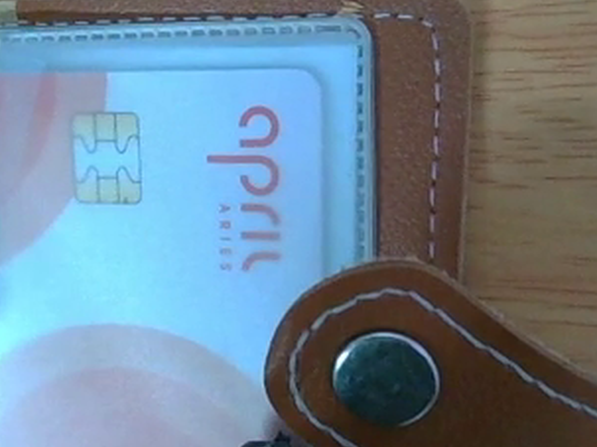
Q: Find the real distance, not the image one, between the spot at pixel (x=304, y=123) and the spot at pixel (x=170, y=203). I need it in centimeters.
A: About 1.9 cm apart.
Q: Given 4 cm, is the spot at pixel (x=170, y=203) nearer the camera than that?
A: no
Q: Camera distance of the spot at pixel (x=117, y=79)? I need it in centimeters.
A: Looks like 9.2 cm.
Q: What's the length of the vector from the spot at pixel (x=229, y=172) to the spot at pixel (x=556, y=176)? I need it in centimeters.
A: It comes to 3.7 cm.
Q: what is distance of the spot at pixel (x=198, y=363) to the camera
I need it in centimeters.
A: 9.5 cm from the camera.
